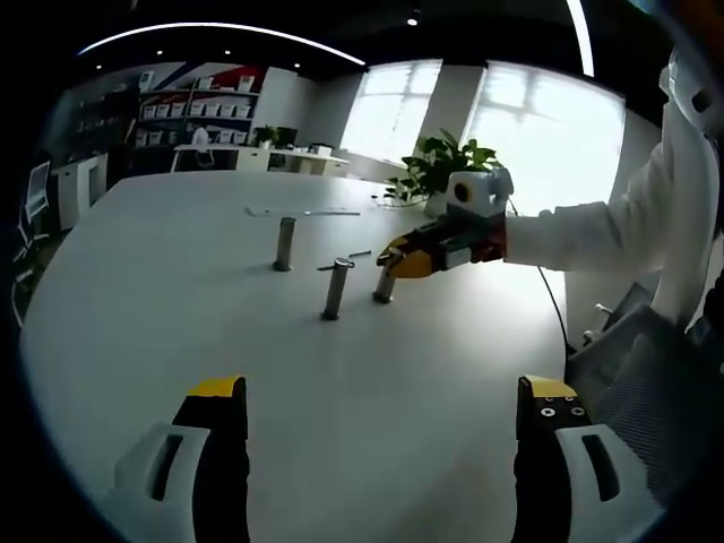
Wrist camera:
Query: Range to the point at [390, 72], in feet? Digits only.
Result: 9.8
Query: Which is nearest the camera out of the point at [370, 342] and the point at [242, 112]?
Result: point at [370, 342]
Query: Is the point at [405, 84] further away from the camera than the point at [567, 194]?
Result: Yep
Query: nearer the camera? the point at [390, 137] or the point at [229, 382]
Result: point at [229, 382]
